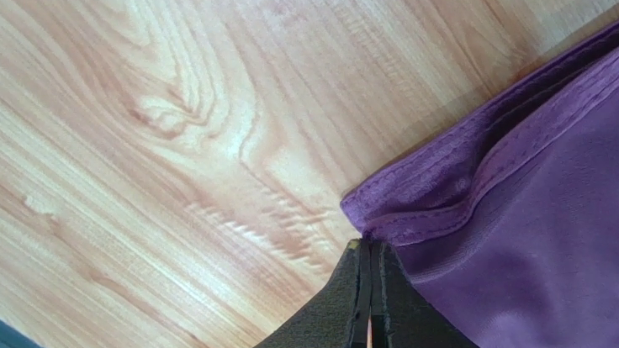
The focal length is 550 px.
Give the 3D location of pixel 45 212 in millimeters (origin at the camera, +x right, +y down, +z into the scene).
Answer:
(-95, 14, 210)

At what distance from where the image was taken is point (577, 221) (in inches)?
5.75

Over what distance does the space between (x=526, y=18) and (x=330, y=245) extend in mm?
93

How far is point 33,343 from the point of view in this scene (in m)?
0.277

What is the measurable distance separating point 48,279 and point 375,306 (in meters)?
0.184

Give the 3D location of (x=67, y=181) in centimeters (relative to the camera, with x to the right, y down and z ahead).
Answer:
(-8.1, 0.3, 19.5)

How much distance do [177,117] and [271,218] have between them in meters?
0.043

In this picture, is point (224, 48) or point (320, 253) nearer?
point (224, 48)

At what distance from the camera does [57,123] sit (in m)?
0.180

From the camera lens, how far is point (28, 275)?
0.239 m

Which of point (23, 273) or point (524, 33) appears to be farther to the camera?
point (23, 273)

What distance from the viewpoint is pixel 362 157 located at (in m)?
0.153

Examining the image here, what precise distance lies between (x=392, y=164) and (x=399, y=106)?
18mm

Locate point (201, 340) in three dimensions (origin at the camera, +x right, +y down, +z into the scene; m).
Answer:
(-0.044, 0.070, 0.233)

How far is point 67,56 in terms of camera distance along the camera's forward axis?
162 millimetres

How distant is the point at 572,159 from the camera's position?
135 mm

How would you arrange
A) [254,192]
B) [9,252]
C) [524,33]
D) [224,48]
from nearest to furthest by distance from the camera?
1. [524,33]
2. [224,48]
3. [254,192]
4. [9,252]

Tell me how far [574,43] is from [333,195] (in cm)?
7.9

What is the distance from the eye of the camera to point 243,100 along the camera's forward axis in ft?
0.504

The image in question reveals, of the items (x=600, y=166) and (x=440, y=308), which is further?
(x=440, y=308)

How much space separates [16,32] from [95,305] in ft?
0.402

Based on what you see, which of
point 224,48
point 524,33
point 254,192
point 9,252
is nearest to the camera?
point 524,33

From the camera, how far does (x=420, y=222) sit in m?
0.159
